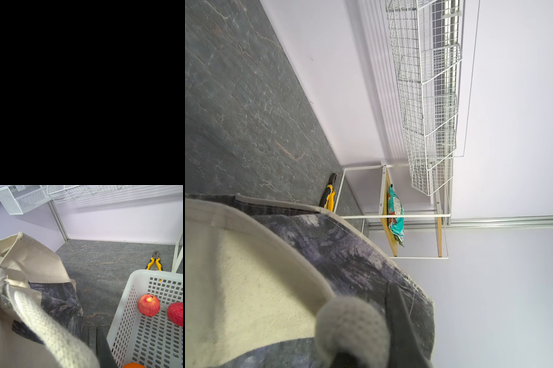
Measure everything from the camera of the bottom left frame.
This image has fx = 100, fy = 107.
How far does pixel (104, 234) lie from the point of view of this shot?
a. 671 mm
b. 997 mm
a.
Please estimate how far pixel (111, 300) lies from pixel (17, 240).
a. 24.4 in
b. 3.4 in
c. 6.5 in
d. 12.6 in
d.
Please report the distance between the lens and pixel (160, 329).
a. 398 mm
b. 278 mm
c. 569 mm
b.
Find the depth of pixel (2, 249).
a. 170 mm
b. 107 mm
a.
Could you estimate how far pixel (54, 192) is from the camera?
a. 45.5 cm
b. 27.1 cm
a.
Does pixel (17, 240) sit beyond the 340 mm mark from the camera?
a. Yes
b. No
b.
